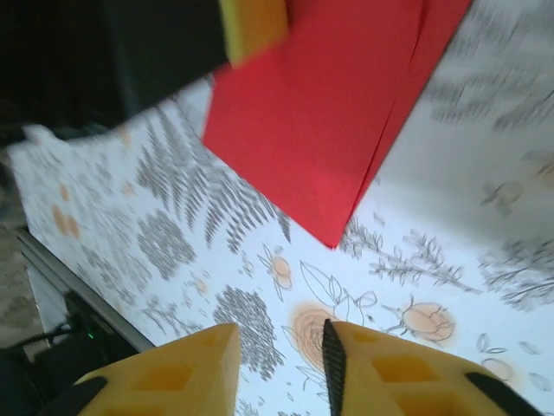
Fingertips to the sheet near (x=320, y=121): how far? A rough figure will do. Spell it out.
eight centimetres
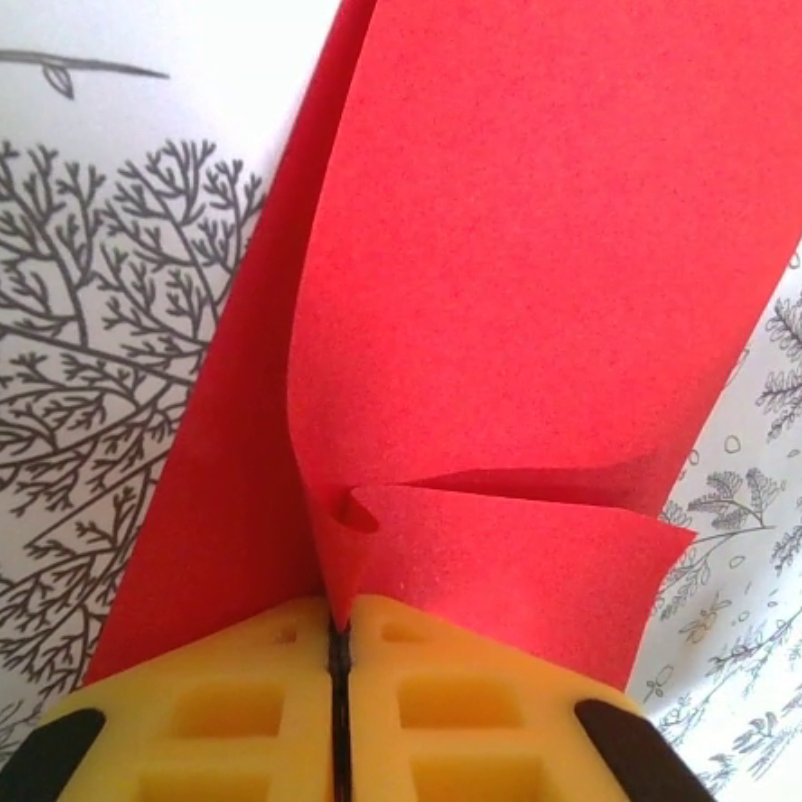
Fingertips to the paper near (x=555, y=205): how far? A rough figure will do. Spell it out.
six centimetres
